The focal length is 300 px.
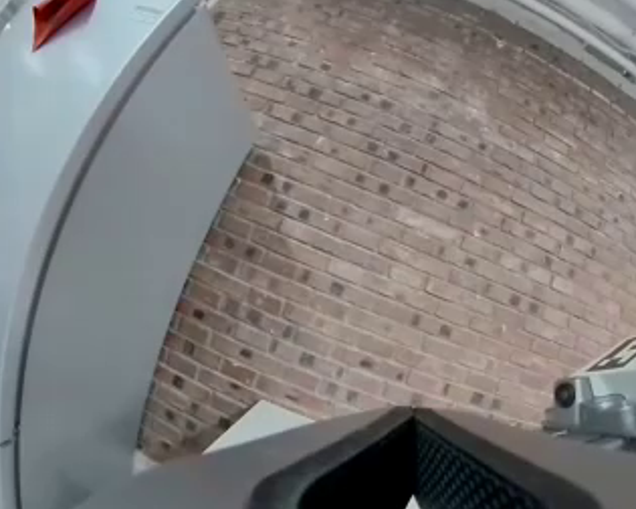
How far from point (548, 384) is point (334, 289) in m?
0.81

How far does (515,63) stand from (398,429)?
4.769ft

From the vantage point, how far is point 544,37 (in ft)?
3.22

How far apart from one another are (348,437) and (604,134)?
1.54m

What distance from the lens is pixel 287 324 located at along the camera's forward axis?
3.075 feet

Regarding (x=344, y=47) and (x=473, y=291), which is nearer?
(x=473, y=291)

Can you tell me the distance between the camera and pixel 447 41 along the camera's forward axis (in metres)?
1.02

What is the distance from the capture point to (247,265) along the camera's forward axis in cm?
97.8

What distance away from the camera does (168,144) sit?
2.017 feet

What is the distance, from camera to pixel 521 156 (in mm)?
913

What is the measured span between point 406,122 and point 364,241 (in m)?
0.45

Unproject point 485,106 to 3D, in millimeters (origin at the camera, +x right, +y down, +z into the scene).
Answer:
(593, -573, 957)

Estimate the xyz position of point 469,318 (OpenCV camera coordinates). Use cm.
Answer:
(46.9, 20.4, 86.5)

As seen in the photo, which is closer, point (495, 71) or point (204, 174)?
point (204, 174)

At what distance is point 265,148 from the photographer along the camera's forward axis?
3.366ft

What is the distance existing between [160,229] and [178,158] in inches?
6.48

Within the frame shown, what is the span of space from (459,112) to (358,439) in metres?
1.16

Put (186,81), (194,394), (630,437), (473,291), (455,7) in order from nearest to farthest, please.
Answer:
(630,437)
(186,81)
(473,291)
(194,394)
(455,7)

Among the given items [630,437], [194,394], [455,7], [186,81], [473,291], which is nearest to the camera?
[630,437]

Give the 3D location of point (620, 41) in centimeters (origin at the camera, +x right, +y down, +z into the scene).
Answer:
(125.3, -101.1, 75.8)

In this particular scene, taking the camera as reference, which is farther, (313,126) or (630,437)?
(313,126)

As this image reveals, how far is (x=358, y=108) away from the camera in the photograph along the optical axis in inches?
39.65

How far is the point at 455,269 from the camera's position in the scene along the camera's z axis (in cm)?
89.1
